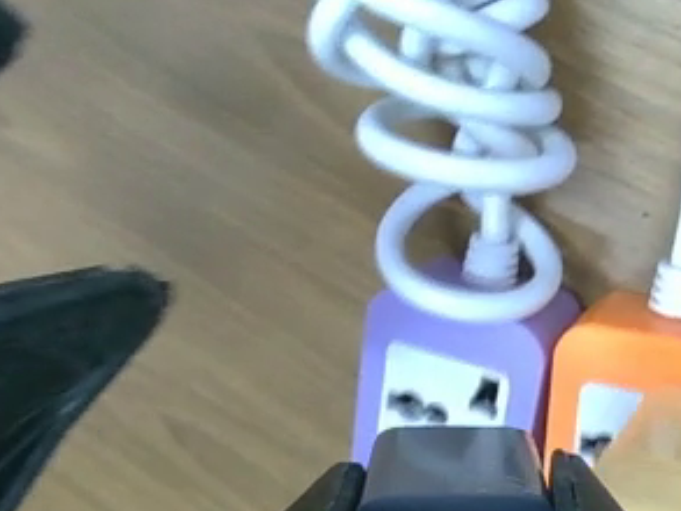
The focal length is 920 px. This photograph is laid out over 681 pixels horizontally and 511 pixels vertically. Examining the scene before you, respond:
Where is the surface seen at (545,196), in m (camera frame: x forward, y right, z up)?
(0.238, 0.053, 0.016)

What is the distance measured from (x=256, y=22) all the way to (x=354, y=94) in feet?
0.118

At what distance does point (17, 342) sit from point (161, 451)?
0.641 feet

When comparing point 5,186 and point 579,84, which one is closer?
point 579,84

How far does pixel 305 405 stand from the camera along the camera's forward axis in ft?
0.970

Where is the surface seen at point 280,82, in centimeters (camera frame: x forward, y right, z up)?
(27.3, -1.6, 4.8)

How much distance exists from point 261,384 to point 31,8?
0.451 ft

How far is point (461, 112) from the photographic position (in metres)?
0.203

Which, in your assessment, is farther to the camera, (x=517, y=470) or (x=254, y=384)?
(x=254, y=384)

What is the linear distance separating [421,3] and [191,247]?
5.52 inches

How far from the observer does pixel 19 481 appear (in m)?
0.162

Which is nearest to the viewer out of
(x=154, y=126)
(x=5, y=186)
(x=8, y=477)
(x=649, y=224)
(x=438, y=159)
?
(x=8, y=477)

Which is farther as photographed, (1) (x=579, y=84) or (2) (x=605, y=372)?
(1) (x=579, y=84)

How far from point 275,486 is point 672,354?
0.159 meters

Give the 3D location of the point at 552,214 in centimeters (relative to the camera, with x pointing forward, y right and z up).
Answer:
(23.8, 5.5, 1.1)

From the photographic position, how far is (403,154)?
0.205 m

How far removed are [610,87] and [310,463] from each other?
154 mm

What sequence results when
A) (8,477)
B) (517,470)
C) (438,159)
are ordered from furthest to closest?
1. (438,159)
2. (8,477)
3. (517,470)

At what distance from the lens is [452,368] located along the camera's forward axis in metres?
0.225

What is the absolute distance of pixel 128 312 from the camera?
157 millimetres

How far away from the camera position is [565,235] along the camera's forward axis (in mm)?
237

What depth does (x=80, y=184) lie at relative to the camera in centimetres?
32.3

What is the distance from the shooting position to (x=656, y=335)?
200mm
